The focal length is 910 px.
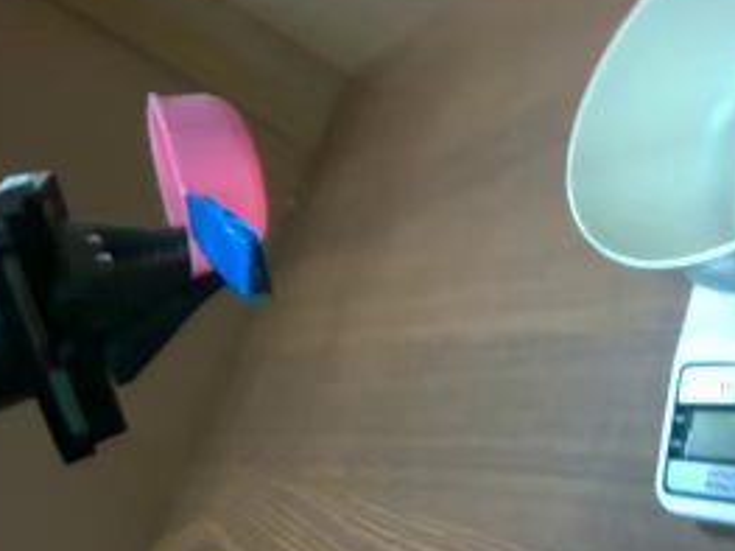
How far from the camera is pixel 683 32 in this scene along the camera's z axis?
1.265 feet

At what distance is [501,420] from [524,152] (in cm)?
21.1

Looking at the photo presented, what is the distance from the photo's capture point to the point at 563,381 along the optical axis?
0.493 m

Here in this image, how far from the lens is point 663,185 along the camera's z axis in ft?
1.260

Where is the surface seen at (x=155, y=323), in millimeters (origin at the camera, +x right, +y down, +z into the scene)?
(-82, 18, 357)

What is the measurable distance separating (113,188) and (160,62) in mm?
158

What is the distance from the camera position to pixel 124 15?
3.336 feet

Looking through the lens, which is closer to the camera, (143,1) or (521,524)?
(521,524)

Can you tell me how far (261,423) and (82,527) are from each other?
0.805ft

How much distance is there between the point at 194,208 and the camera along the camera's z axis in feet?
1.064

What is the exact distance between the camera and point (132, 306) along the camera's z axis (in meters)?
0.349

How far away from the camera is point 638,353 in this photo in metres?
0.450

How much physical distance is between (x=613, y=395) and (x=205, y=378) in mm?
639

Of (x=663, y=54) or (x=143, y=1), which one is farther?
(x=143, y=1)

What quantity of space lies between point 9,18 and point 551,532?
806 millimetres

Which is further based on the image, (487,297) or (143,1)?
(143,1)

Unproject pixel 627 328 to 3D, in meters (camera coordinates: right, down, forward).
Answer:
(0.134, 0.027, 0.465)

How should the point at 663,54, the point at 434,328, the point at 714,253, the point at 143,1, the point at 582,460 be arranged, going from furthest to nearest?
the point at 143,1 → the point at 434,328 → the point at 582,460 → the point at 663,54 → the point at 714,253

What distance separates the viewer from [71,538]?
37.23 inches

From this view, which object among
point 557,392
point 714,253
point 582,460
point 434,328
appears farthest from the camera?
point 434,328

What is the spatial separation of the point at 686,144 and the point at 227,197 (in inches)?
7.91

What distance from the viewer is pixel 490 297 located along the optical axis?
23.50 inches

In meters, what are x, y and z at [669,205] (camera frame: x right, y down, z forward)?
(0.128, -0.030, 0.379)
